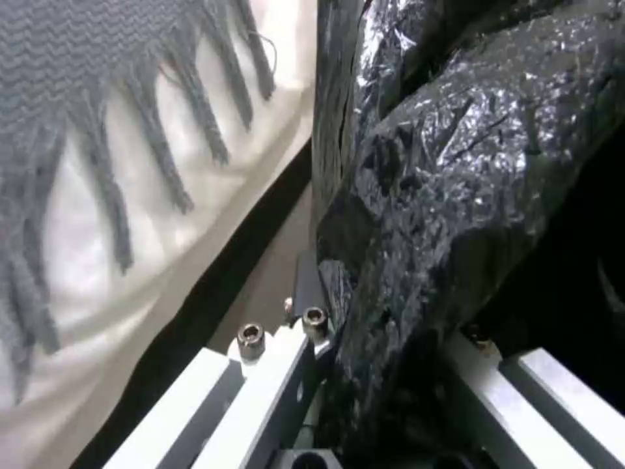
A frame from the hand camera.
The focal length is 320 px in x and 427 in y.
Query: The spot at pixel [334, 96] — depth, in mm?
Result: 122
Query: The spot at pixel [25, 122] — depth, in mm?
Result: 201
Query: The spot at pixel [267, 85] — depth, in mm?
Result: 358
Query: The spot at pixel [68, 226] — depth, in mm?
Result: 216
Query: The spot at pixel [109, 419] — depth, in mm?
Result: 274
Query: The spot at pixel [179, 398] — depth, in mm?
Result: 72
